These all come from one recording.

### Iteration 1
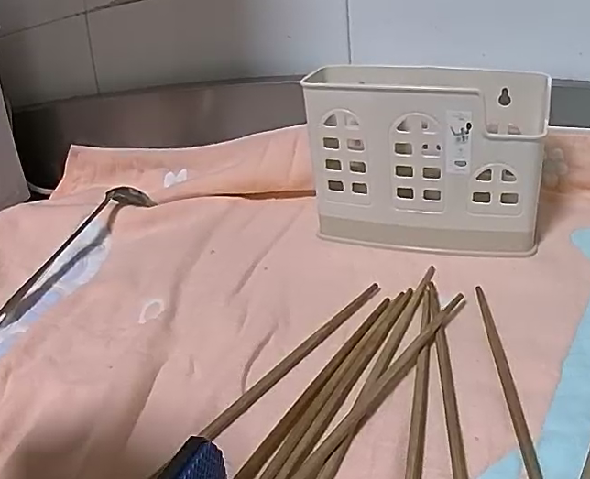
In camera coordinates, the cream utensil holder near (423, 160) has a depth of 428 millimeters.
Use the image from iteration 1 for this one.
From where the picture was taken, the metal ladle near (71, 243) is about 553 millimeters away.
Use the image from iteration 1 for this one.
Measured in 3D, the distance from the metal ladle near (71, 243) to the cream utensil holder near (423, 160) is 361 millimeters.

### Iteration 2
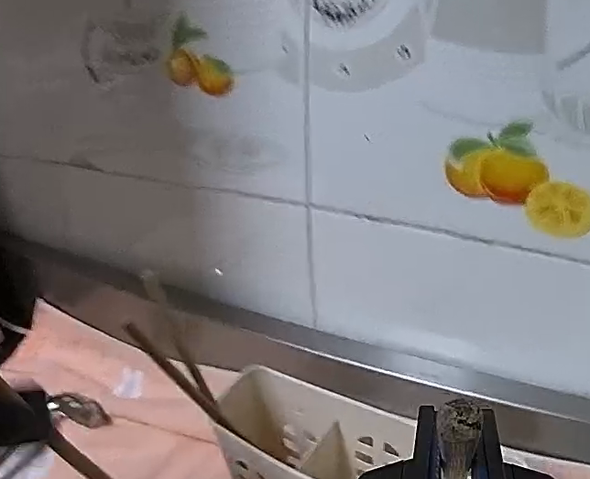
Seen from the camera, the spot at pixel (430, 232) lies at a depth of 369 millimeters.
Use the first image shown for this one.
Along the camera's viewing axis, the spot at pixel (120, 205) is 583 millimeters out.
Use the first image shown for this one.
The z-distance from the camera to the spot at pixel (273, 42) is 578 millimeters.
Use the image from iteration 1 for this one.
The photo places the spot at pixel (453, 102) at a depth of 392 millimeters.
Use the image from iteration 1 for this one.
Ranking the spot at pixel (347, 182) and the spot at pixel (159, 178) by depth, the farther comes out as the spot at pixel (159, 178).
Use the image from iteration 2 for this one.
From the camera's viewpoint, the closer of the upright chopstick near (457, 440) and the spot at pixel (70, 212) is the upright chopstick near (457, 440).
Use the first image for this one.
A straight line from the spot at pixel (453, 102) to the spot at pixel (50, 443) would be 367 millimeters long.
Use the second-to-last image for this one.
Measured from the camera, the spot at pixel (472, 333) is 366 millimeters away.
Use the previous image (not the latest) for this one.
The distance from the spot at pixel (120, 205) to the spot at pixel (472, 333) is 390 millimeters.
